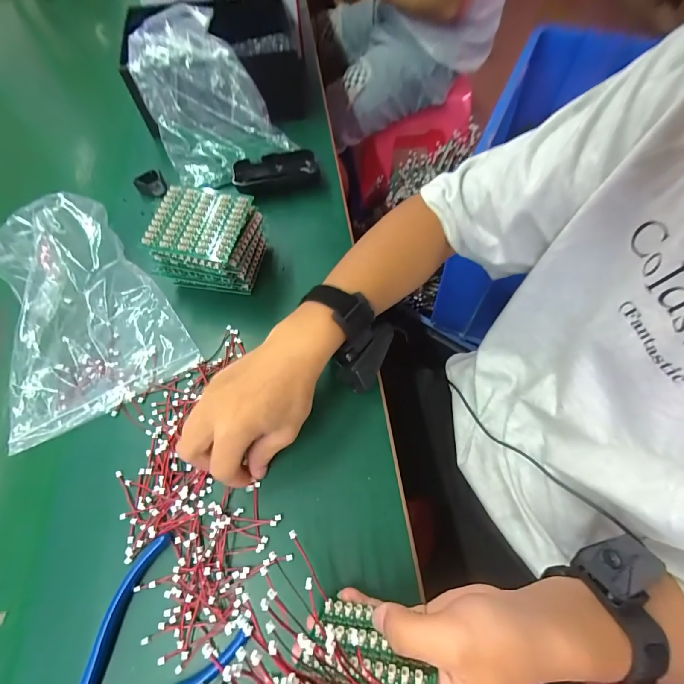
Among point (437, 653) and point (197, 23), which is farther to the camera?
point (197, 23)

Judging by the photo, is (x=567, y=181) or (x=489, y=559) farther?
(x=489, y=559)

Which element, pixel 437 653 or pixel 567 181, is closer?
pixel 437 653

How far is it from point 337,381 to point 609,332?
0.222m

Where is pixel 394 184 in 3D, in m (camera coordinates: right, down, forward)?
(0.153, -0.449, 1.009)

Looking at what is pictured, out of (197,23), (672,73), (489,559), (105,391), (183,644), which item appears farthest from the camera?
(197,23)

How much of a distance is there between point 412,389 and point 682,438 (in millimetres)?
308

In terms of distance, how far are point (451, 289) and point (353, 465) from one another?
1.513ft

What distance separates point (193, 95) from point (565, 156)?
0.463 metres

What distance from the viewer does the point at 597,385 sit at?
0.924 ft

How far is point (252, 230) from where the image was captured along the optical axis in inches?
14.48

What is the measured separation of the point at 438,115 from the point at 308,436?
1161mm

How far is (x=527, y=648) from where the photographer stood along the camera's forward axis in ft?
0.574

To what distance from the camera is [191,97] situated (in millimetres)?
474

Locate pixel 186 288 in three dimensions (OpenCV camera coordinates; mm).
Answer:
(-174, -58, 390)

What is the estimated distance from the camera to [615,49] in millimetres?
767

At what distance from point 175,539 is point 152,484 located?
1.99 inches

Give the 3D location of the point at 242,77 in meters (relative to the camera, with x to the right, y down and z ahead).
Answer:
(-0.130, -0.345, 0.472)

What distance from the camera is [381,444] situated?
30.4cm

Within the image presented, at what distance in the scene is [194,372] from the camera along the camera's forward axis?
34.4 centimetres

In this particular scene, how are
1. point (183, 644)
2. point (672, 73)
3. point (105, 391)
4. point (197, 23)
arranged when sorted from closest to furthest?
point (672, 73)
point (183, 644)
point (105, 391)
point (197, 23)

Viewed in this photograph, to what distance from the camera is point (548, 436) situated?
1.170ft

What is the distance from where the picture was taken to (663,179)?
0.688ft
